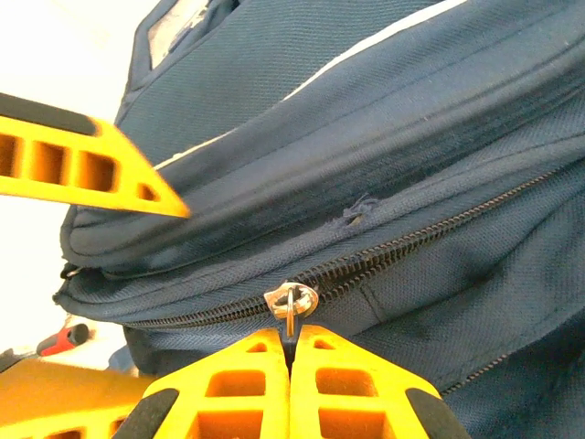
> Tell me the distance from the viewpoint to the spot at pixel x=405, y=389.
0.063 m
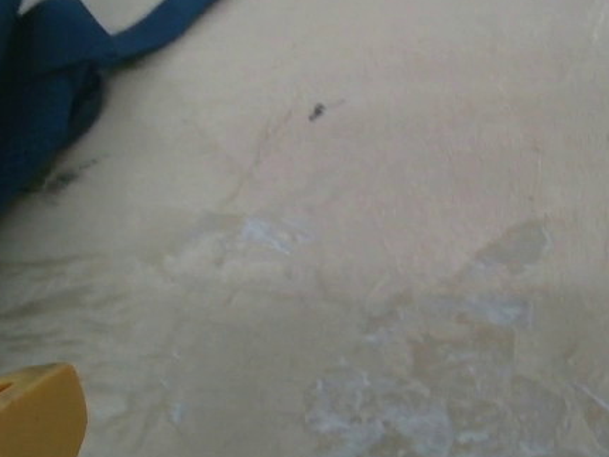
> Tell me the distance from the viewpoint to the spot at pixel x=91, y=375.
0.160 m
